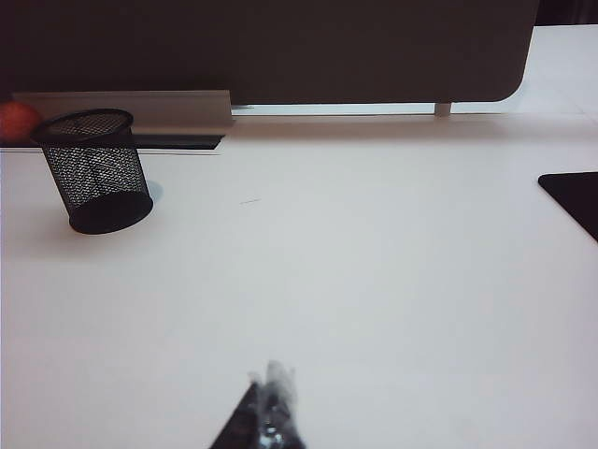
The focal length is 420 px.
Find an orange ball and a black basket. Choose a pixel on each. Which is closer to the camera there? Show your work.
Orange ball: at (20, 117), depth ≈ 64.2 cm
Black basket: at (88, 145), depth ≈ 38.4 cm
Depths: 38.4 < 64.2
Closer: black basket
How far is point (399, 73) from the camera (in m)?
0.620
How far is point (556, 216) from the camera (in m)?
0.411
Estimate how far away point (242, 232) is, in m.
0.418
